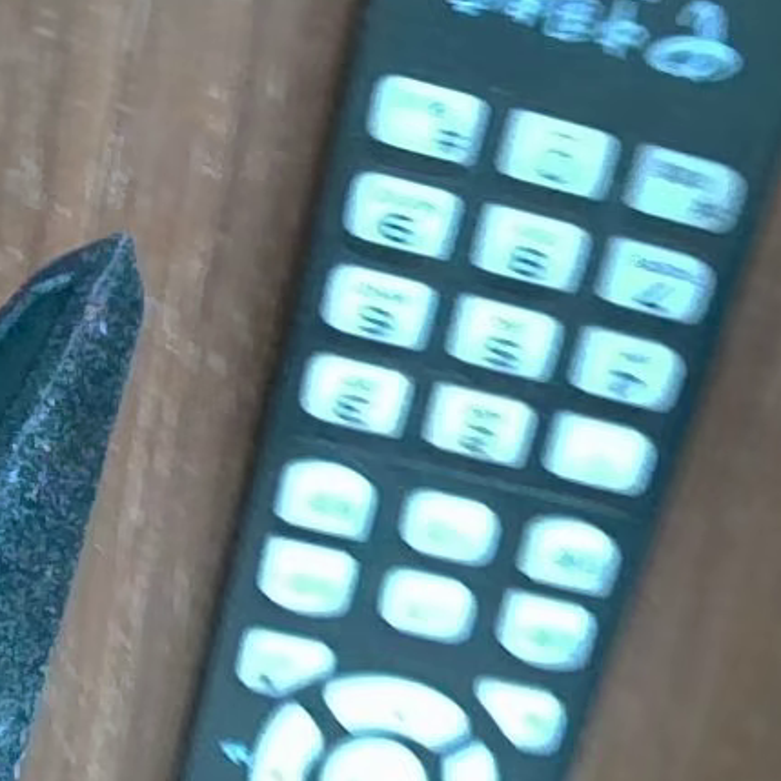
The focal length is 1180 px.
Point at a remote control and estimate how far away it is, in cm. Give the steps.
Pixel: (596, 4)
Edge pixels: (281, 371), (674, 466)
Size in pixels = √((674 − 281)² + (466 − 371)²) = 404 px
Real size ≈ 4.6 cm
Distance = focal length × real size ÷ size in pixels = 1180 × 4.6 ÷ 404 = 13.4 cm
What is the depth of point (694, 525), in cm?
16.2
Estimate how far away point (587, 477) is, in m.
0.136
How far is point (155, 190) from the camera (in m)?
0.148
